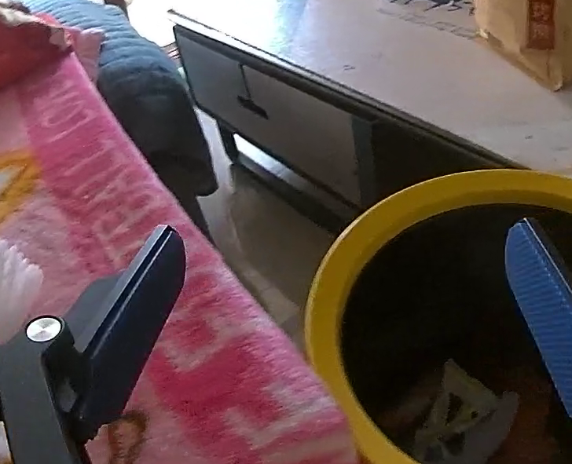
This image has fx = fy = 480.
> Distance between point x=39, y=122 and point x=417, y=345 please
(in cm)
42.9
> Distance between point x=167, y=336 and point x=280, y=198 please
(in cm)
91.0
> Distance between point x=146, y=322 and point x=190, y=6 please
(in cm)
106.1
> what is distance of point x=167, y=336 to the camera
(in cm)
24.9
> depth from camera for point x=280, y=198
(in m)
1.148
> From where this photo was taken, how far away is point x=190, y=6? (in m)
1.000
